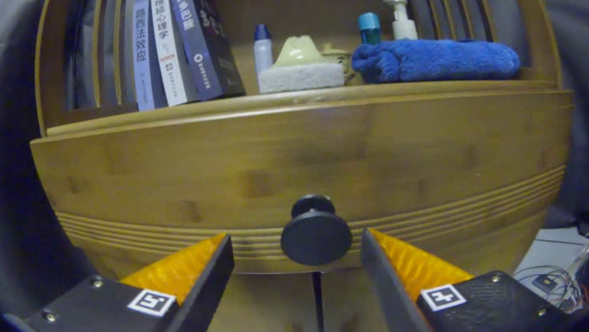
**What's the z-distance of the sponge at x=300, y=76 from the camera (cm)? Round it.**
19 cm

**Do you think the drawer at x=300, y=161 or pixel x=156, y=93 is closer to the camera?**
the drawer at x=300, y=161

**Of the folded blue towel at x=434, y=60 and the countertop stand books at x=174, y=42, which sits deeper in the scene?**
the countertop stand books

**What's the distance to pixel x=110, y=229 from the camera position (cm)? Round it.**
18 cm

